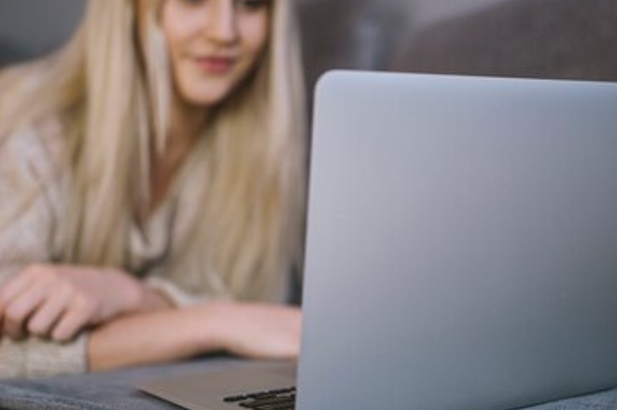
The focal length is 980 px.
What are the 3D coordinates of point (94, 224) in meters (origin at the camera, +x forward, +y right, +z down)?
(1.21, -0.26, 0.02)

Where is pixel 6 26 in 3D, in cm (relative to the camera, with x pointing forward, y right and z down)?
(265, -82, -48)

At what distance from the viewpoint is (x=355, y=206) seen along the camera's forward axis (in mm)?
604

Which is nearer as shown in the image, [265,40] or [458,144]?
[458,144]

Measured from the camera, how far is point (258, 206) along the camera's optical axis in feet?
4.53

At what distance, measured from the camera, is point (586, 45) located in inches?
44.3

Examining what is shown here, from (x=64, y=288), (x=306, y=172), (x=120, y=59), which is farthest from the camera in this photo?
(x=306, y=172)

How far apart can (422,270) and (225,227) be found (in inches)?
29.9

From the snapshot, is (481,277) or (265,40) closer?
(481,277)

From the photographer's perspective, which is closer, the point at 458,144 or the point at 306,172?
the point at 458,144

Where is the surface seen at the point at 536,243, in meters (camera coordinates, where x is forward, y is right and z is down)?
(0.71, 0.16, 0.03)

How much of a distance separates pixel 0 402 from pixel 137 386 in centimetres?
12

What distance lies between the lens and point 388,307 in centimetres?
63

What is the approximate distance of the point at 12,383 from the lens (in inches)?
34.3

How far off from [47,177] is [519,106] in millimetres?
679

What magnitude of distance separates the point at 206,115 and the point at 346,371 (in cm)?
87

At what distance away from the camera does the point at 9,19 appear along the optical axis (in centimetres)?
263

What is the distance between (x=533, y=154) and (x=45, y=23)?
2007mm

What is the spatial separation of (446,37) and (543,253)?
2.06 ft

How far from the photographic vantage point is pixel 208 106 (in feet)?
4.70

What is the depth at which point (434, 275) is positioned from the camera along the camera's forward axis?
2.14ft

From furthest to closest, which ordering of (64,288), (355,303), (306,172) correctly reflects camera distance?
1. (306,172)
2. (64,288)
3. (355,303)

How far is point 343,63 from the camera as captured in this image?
152 cm
